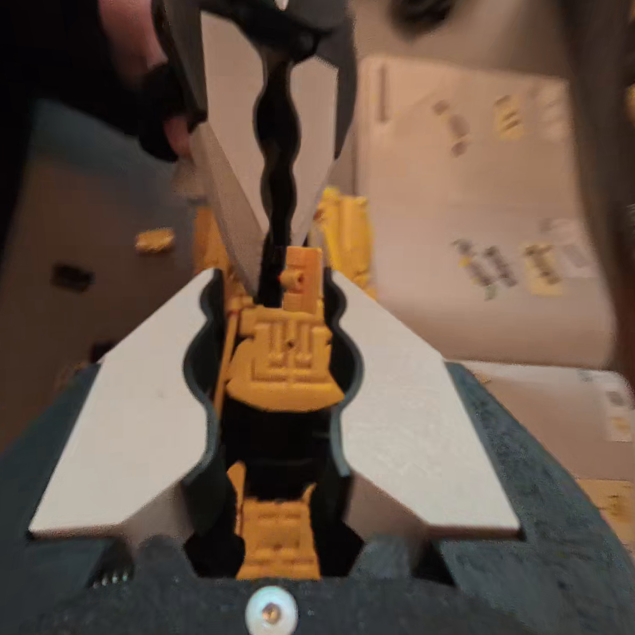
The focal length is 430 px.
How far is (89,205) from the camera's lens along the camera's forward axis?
11.74 inches

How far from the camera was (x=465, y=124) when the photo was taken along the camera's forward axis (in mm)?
383

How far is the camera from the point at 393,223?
0.343 meters

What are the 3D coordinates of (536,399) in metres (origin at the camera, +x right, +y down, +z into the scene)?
(0.150, 0.057, 0.317)

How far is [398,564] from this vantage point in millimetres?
59

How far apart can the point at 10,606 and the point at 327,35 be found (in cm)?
21.4

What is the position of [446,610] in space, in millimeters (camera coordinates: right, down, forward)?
(14, 34, 51)

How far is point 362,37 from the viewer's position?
388 mm

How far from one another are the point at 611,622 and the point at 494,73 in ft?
1.480

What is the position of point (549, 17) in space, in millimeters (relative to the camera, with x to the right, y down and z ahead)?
(219, -290, 439)

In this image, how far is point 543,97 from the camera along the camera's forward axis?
40.8 cm

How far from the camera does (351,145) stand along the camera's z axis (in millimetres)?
359

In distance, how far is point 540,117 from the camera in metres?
0.402

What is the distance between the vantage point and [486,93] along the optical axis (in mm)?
395
